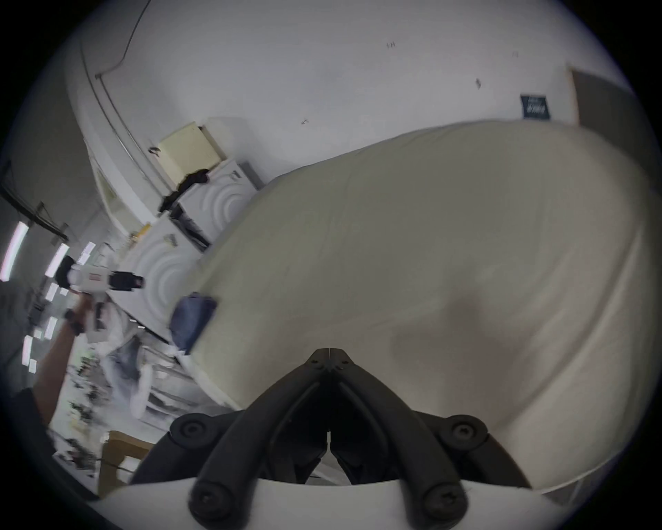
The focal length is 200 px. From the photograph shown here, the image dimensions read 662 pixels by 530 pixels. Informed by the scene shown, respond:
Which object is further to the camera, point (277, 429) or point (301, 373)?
point (301, 373)

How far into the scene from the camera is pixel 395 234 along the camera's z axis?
0.342 metres

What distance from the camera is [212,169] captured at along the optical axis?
4.062 ft

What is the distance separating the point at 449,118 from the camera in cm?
66.1

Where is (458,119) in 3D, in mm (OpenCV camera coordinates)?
(618, -710, 641)

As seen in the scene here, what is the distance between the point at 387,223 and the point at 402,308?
191 millimetres

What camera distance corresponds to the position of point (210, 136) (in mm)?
1219

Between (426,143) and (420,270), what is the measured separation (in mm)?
593

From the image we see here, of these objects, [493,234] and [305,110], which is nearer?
[493,234]

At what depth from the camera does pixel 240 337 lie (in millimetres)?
351

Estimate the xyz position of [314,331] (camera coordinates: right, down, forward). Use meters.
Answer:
(-0.026, 0.100, 0.285)

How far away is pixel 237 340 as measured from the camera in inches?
13.77

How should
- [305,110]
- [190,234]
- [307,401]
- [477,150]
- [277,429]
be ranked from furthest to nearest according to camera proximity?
[190,234] → [305,110] → [477,150] → [307,401] → [277,429]

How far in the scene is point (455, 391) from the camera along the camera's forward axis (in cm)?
15.0

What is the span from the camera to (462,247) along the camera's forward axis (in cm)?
25.5

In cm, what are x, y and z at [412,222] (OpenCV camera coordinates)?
(15.2, -8.1, 34.2)

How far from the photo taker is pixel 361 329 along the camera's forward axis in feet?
0.830

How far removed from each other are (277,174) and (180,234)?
0.830 meters

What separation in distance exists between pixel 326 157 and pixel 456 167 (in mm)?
917

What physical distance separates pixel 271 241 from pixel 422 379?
524mm

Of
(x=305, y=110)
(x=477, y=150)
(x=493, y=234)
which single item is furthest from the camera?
(x=305, y=110)

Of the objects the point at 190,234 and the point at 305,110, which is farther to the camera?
the point at 190,234
